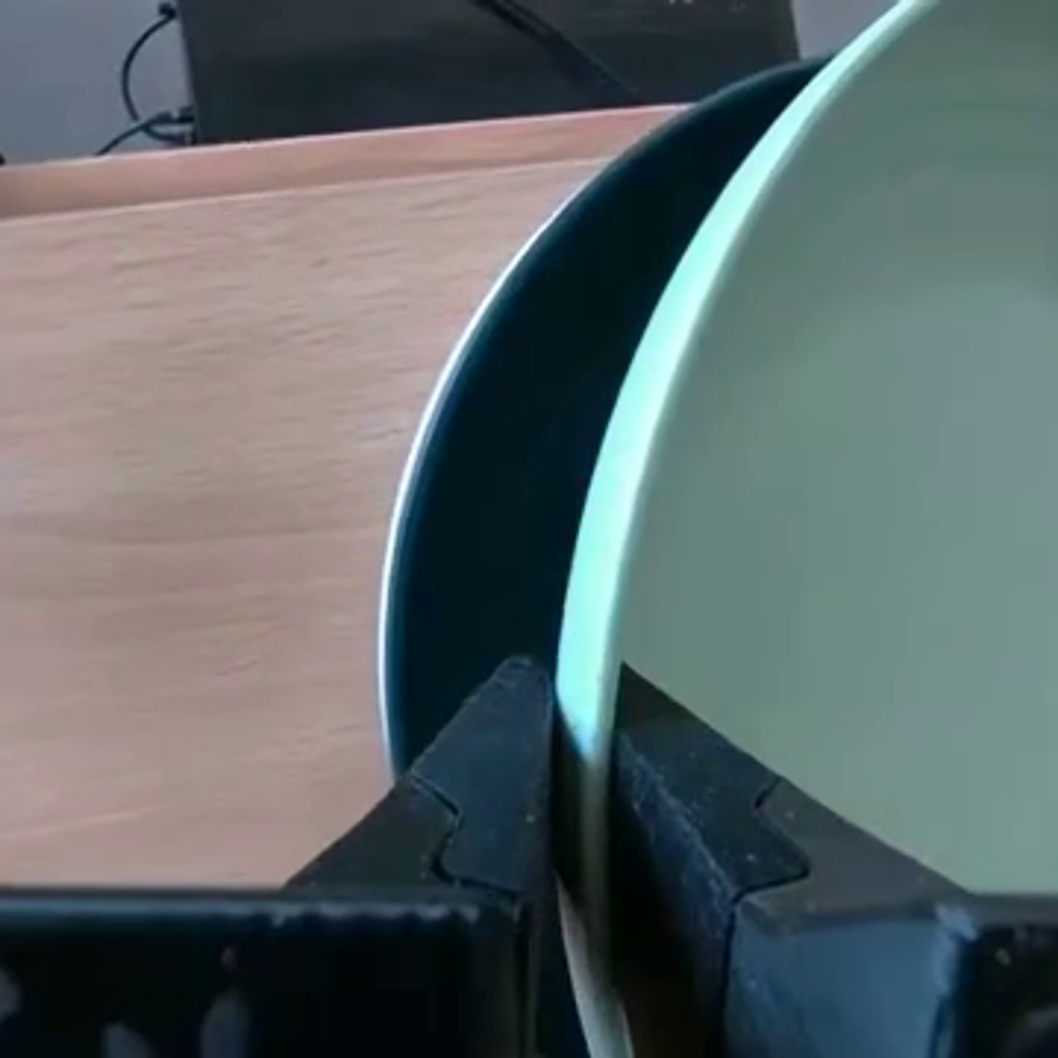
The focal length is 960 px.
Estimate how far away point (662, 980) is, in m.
0.074
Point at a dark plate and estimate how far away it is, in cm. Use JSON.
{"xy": [504, 454], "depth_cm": 14.1}
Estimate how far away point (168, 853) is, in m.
0.170
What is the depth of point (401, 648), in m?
0.138
